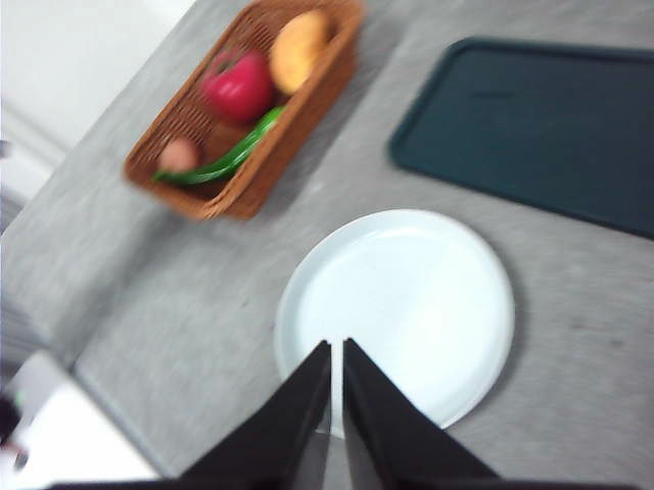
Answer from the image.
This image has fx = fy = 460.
Query: Along the gripper's axis, how far is the basket at (308, 112) ahead of the jaws in centimeters?
Result: 39.4 cm
Query: How much left-right adjustment before the fingers are lined up with the basket at (308, 112) in centimeters?
Result: 2.8 cm left
Query: As seen by the hand camera, should the hand move up or down to line up on the basket at (308, 112)?
Result: up
